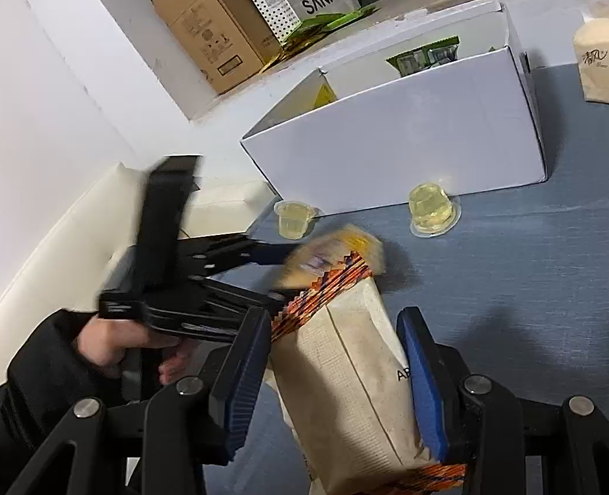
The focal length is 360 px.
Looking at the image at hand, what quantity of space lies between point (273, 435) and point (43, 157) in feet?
4.675

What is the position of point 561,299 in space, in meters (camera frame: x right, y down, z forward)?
(0.153, 0.034, 0.173)

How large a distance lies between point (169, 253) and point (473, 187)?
9.67 inches

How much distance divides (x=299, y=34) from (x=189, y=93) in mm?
431

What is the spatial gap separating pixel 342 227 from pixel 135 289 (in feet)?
0.706

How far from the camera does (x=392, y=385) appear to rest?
0.097m

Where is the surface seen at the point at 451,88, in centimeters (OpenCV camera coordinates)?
(10.4, -11.3, 22.2)

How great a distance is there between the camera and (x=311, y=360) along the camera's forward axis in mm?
115

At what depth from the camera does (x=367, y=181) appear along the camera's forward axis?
1.088 ft

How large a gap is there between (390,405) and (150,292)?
0.588ft

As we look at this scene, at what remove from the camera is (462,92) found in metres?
0.220

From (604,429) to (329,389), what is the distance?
0.079 metres

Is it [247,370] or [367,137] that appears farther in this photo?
[367,137]

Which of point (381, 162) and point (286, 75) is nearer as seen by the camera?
point (381, 162)

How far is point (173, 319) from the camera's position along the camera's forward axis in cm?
20.6

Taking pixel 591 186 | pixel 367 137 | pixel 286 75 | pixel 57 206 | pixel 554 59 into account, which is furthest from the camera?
pixel 57 206

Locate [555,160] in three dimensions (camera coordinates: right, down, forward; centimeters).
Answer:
(21.4, -7.2, 24.5)

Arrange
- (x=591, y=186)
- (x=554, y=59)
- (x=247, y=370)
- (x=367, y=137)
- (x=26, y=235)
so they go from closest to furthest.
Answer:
(x=247, y=370) < (x=591, y=186) < (x=367, y=137) < (x=554, y=59) < (x=26, y=235)

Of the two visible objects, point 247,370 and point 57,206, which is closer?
point 247,370

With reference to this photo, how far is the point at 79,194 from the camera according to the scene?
122.8cm

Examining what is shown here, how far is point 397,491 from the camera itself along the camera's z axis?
3.25 inches

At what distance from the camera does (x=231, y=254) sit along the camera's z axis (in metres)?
0.300

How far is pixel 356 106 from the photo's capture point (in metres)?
0.271
